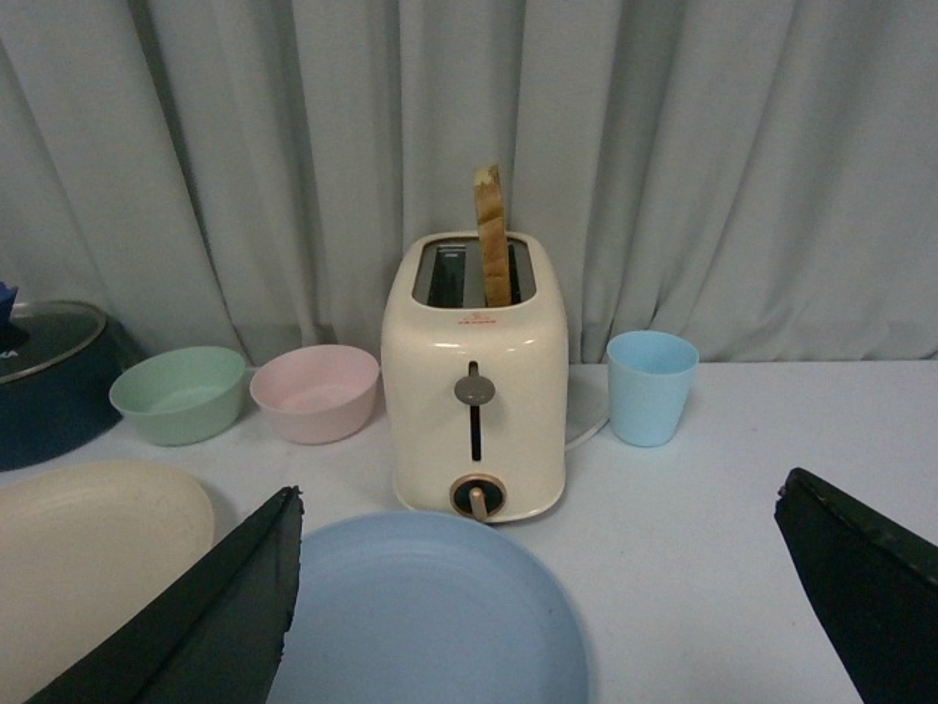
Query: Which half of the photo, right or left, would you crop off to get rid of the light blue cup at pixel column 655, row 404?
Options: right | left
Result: right
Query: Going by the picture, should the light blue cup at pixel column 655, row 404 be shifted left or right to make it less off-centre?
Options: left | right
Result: left
